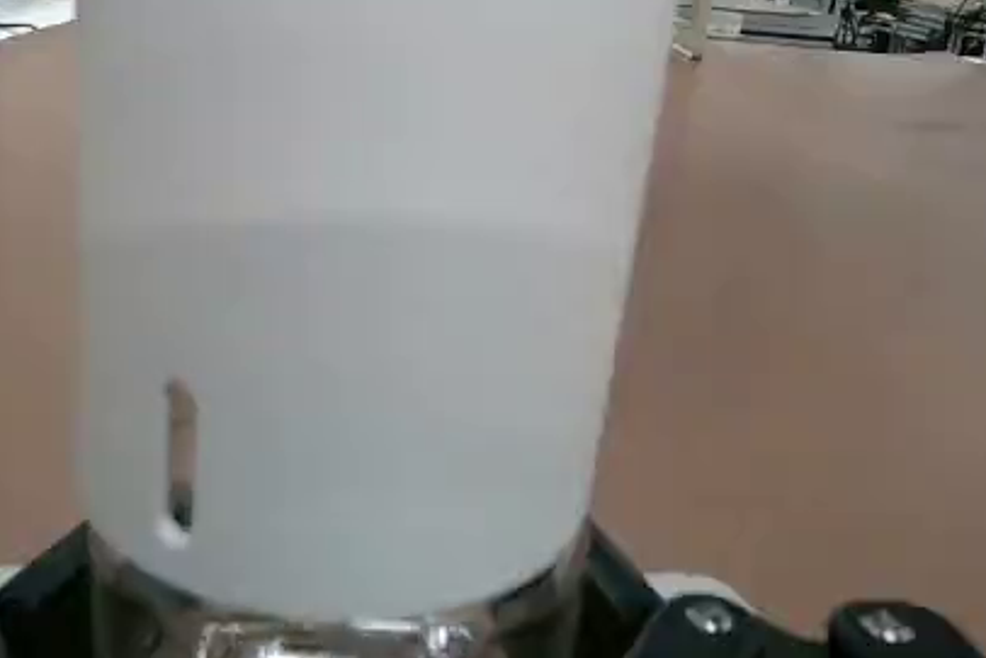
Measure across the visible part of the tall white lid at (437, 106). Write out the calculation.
Actual span ≈ 5.7 cm
Edge pixels: (81, 102), (657, 109)
Apparent span = sqrt((657 - 81)^2 + (109 - 102)^2) = 576 px
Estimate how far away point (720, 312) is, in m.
0.353
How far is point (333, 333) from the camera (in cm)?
8.8
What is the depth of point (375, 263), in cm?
8.6
